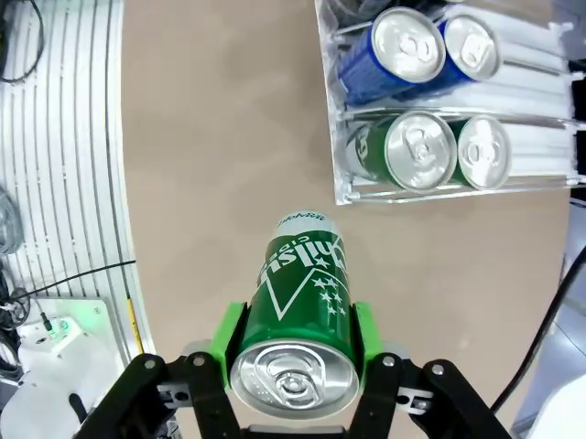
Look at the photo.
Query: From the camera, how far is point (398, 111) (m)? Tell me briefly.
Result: I'd estimate 0.317 m.
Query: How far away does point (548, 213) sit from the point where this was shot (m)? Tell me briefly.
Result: It's about 0.364 m away.
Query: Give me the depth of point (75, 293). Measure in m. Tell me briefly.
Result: It's 0.476 m away.
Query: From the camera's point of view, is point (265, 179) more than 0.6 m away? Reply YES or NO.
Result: NO
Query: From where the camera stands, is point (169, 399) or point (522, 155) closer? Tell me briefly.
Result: That would be point (169, 399).
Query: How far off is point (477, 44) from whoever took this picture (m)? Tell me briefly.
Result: It's roughly 0.178 m from the lens.
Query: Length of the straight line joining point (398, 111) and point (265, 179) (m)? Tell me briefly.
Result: Best guess: 0.157 m.
